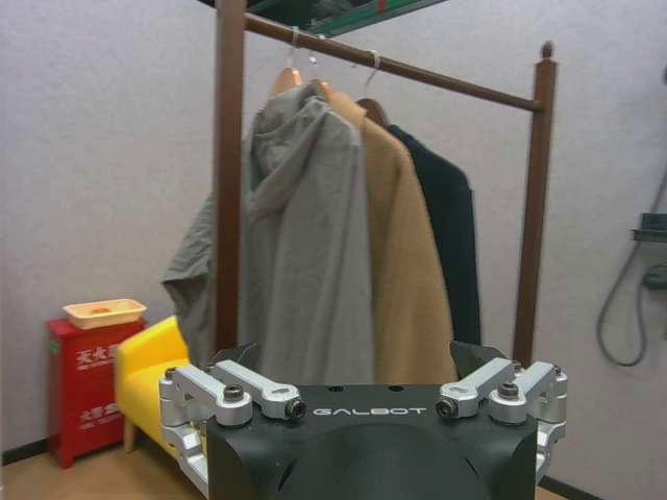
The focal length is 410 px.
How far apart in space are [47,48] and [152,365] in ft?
4.472

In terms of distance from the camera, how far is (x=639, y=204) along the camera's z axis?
1514 millimetres

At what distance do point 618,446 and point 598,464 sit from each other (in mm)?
112

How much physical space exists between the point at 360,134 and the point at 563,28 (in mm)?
1615

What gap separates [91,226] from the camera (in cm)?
179.8

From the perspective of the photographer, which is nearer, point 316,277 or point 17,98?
point 316,277

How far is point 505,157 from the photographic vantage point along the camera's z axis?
1.821m

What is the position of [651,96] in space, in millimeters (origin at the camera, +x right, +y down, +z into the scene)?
(1139, -576, 1481)

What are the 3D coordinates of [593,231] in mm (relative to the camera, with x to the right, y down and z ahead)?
(1010, -92, 1611)

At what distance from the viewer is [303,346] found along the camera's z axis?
0.554 m

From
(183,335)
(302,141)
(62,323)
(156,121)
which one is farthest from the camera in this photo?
(156,121)

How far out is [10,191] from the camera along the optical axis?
1.575m

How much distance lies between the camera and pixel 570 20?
1.637 m

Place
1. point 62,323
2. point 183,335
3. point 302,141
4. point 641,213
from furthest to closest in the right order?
1. point 62,323
2. point 641,213
3. point 183,335
4. point 302,141

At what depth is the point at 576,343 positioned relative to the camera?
166.2 cm

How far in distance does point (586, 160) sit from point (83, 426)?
91.06 inches

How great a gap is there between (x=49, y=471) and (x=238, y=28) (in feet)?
6.189

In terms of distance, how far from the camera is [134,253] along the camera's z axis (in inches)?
77.06

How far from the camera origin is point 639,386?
1534 mm

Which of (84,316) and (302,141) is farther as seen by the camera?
(84,316)

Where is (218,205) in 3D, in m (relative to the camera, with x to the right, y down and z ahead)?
(-0.173, -0.072, 0.601)

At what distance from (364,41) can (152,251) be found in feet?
5.304

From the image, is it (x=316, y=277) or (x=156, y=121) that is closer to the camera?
(x=316, y=277)
